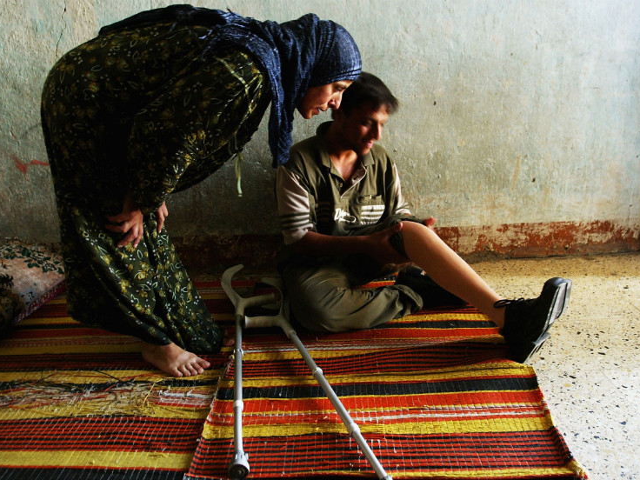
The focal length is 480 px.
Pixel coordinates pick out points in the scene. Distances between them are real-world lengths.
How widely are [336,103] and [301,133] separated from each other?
2.56 feet

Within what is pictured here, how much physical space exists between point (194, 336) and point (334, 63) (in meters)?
0.96

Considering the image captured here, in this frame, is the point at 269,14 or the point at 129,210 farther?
the point at 269,14

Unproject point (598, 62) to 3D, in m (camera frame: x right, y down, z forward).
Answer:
(1.19, -0.76, 2.08)

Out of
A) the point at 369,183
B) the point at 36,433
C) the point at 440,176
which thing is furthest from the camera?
the point at 440,176

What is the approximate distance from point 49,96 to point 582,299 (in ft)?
6.50

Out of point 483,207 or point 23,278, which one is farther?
point 483,207

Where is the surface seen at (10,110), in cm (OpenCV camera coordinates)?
(-132, -55, 201)

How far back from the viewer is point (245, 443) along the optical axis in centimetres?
122

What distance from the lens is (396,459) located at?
46.0 inches

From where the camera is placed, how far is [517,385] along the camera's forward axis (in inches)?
55.1

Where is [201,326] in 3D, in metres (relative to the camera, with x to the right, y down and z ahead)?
(-0.41, 0.29, 1.63)

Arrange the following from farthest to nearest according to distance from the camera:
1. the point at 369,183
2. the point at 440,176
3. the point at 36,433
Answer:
1. the point at 440,176
2. the point at 369,183
3. the point at 36,433

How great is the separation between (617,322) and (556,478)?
890 millimetres

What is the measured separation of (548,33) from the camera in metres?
2.03

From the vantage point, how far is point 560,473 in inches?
43.5

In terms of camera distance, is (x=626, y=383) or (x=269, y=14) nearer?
(x=626, y=383)

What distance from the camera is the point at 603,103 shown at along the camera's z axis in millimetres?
2136

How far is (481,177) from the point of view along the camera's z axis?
2218 millimetres

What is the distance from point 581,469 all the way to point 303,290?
94 centimetres

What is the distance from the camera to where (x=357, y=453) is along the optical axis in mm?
1184

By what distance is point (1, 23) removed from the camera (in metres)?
1.91

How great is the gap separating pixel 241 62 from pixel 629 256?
2148 millimetres
